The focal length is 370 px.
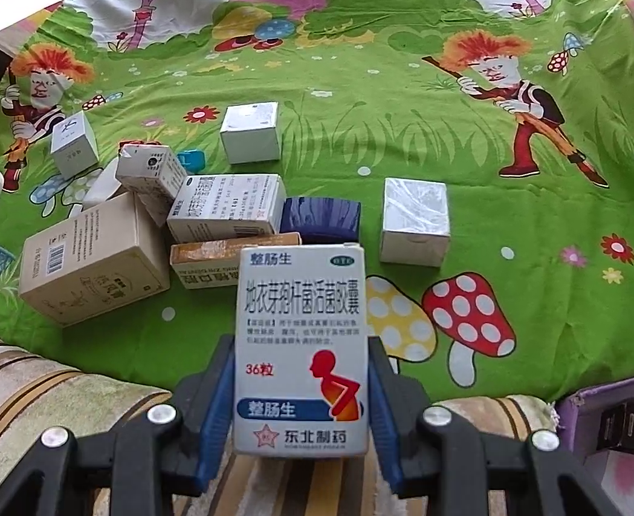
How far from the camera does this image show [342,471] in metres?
0.118

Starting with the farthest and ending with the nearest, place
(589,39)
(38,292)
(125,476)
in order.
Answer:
(589,39), (38,292), (125,476)

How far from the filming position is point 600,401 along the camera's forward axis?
0.159 meters

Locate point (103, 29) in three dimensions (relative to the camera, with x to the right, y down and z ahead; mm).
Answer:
(-340, -365, 441)

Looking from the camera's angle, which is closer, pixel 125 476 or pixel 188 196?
pixel 125 476

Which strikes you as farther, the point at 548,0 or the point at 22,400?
the point at 548,0

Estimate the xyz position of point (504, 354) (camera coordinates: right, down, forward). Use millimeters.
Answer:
(109, 56, 192)

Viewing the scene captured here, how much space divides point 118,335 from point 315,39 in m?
0.423

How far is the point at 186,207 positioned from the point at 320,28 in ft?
1.190

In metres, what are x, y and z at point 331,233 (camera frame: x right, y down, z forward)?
(0.009, -0.015, 0.224)

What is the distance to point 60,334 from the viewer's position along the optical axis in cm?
21.8

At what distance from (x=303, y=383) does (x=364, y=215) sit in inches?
6.75

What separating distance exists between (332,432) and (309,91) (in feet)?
1.116

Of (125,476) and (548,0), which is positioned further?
(548,0)

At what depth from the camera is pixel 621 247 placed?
217 mm

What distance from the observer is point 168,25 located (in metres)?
0.459

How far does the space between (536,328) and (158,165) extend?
24.9 centimetres

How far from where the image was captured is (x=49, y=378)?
15.6 centimetres

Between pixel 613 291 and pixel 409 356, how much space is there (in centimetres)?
15.8

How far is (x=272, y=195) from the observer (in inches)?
8.67

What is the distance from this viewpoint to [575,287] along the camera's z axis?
206mm

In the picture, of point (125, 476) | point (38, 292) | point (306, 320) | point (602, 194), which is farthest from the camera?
point (602, 194)

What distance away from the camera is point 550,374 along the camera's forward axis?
18.0 centimetres
